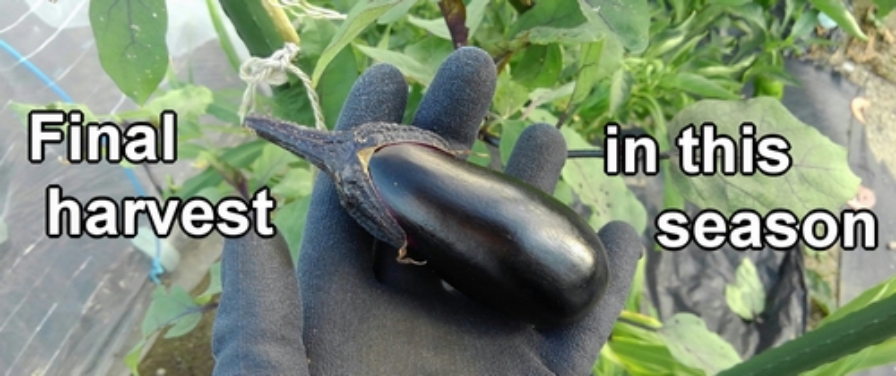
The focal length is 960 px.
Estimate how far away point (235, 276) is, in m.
0.286
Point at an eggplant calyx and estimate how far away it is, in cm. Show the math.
Pixel: (352, 165)
Edge pixels: (249, 115), (423, 262)
Apparent span = sqrt((423 - 249)^2 + (262 - 115)^2) = 228 px
True span ≈ 7.4 cm
Depth = focal length * true span / apparent span = 960 * 7.4 / 228 = 31.2 cm
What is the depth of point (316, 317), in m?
0.310
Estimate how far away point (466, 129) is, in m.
0.336
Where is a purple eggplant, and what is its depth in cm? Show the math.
Pixel: (457, 217)
Edge pixels: (249, 117), (601, 296)
Apparent span = sqrt((601 - 249)^2 + (296 - 117)^2) = 395 px
True span ≈ 13.0 cm
Depth = focal length * true span / apparent span = 960 * 13.0 / 395 = 31.6 cm
